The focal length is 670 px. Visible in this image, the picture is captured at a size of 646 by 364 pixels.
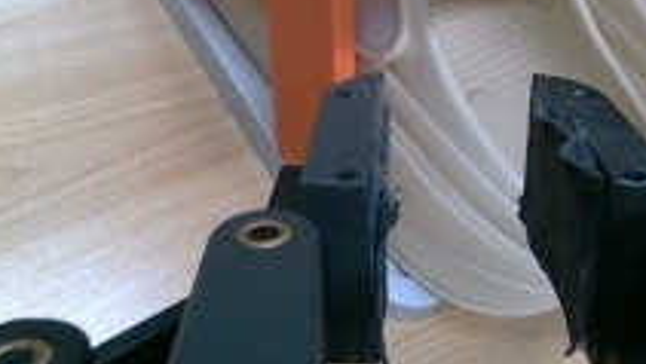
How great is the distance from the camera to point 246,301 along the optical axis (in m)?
0.066

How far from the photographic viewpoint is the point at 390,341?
0.692 feet

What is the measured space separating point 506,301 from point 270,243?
136mm

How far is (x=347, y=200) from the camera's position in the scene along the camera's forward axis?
79 mm

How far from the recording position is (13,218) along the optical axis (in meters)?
0.191

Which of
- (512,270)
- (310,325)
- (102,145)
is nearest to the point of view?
(310,325)

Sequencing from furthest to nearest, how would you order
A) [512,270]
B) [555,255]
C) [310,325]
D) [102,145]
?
[102,145], [512,270], [555,255], [310,325]

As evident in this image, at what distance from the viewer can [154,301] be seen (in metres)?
0.193

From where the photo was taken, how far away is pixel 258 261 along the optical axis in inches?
2.80

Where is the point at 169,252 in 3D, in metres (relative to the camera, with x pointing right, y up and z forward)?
(-0.044, -0.020, 0.201)

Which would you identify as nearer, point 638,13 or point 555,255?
point 555,255

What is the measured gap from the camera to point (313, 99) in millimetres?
188

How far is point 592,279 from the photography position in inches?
3.11

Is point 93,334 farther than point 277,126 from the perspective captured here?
No

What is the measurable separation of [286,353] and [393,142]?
5.26 inches

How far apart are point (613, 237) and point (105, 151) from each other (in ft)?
0.548

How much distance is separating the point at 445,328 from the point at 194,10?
0.136 meters

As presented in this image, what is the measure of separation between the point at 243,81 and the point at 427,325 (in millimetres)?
100

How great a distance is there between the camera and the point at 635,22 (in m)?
0.228

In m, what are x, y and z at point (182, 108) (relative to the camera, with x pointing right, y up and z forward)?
(-0.046, 0.025, 0.225)

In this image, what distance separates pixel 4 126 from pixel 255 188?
75 mm

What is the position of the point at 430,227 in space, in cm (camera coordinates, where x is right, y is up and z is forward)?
(3.1, -1.3, 19.0)

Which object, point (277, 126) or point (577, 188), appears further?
point (277, 126)
